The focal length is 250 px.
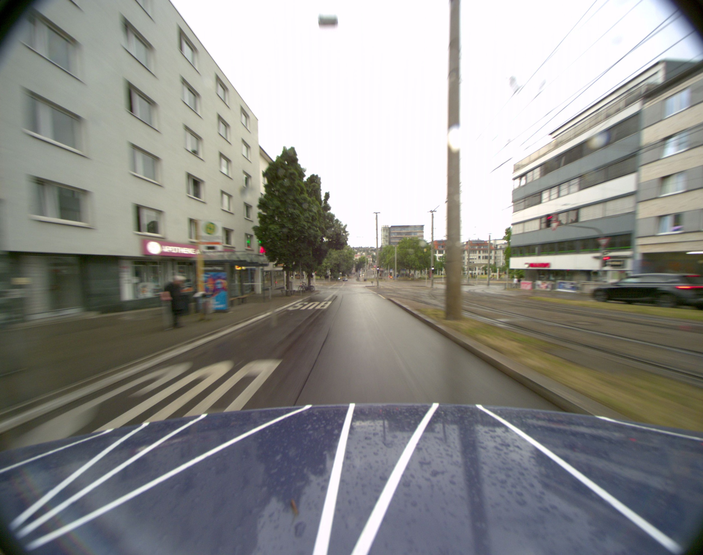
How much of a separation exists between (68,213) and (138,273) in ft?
12.2

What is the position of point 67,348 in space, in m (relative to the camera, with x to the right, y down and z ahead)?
(-6.77, 1.61, 5.85)

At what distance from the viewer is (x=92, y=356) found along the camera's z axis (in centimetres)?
514

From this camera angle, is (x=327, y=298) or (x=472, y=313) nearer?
(x=472, y=313)

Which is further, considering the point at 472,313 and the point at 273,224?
the point at 273,224

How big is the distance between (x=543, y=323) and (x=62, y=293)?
58.7 ft

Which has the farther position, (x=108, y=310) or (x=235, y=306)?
(x=235, y=306)

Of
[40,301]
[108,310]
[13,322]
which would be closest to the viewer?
[13,322]

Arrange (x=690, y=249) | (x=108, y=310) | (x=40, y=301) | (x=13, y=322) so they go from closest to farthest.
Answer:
(x=13, y=322)
(x=40, y=301)
(x=108, y=310)
(x=690, y=249)

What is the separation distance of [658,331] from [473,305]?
715 centimetres

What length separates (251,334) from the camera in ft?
25.6

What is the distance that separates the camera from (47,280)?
28.0 feet

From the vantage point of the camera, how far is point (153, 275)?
13.4 metres

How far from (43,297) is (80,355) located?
5.96 m

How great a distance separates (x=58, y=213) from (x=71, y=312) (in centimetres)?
383

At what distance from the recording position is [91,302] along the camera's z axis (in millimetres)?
9749

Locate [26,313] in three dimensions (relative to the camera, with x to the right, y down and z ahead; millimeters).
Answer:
(-10418, 1057, 7875)

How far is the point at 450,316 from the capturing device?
7.51m

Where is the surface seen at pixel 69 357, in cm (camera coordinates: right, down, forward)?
(-584, 159, 509)

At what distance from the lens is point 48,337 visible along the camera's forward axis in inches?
276

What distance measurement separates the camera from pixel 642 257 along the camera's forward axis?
19292 millimetres

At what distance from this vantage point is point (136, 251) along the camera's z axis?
11.2 metres

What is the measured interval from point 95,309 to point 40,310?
5.06 ft
